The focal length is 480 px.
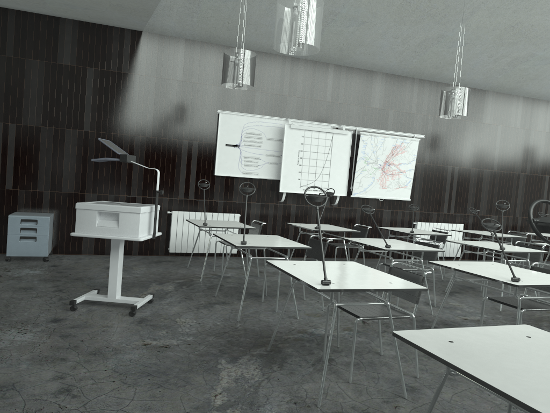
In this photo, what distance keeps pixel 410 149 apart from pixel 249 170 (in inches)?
116

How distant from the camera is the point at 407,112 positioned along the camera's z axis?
8.48m

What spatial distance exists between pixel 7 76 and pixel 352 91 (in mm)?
5190

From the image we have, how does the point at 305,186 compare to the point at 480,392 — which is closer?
the point at 480,392

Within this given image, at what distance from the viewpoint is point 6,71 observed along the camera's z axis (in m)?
6.32

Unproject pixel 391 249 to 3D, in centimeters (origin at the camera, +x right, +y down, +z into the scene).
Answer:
(110, 41, 450)

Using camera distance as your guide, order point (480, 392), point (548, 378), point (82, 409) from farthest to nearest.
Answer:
1. point (480, 392)
2. point (82, 409)
3. point (548, 378)

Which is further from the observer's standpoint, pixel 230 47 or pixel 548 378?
pixel 230 47

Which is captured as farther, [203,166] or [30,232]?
[203,166]

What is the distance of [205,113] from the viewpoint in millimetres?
7250

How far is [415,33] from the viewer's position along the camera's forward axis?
7175 mm

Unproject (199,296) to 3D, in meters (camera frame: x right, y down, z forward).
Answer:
(-0.77, 0.92, 4.88)

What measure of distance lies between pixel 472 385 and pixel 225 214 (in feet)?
16.0

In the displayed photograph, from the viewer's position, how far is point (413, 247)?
4.85 m

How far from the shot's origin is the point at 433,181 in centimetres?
875

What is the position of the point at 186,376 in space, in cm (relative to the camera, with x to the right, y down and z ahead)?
(-54, 103, 289)

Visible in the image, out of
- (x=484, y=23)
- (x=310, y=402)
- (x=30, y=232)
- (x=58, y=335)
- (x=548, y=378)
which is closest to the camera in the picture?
(x=548, y=378)

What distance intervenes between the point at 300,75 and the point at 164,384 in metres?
6.00

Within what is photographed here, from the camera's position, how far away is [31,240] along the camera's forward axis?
6.05m

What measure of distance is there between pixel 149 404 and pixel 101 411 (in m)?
0.24

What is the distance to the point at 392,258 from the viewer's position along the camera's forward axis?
15.3 ft

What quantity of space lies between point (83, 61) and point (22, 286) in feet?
11.2

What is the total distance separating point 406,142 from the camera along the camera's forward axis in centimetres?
831
